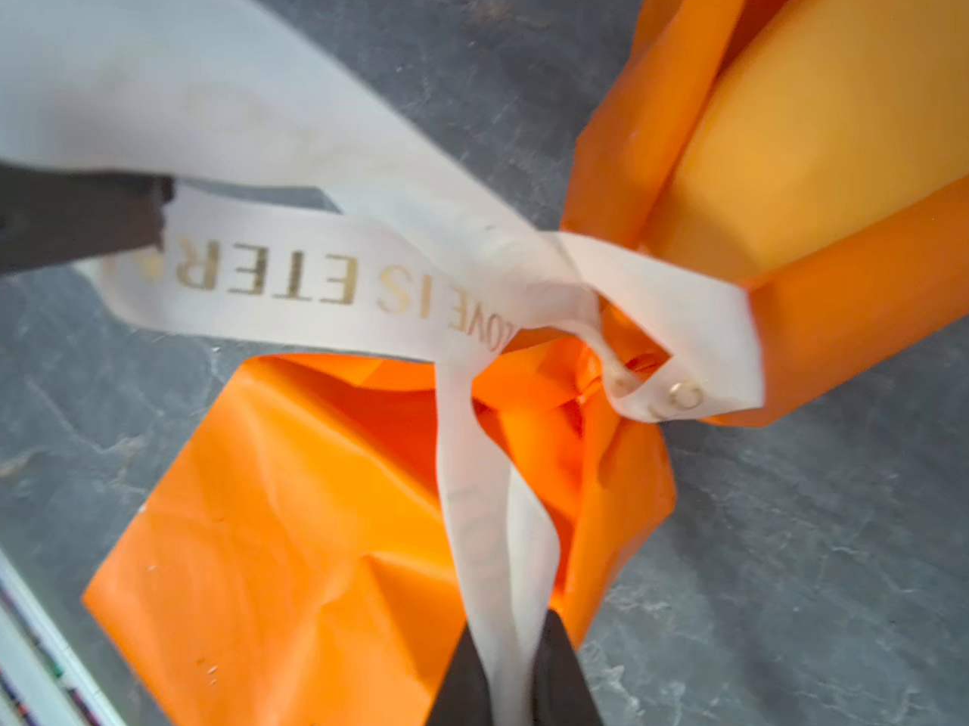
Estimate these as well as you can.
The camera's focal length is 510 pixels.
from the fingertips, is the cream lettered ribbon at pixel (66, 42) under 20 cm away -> yes
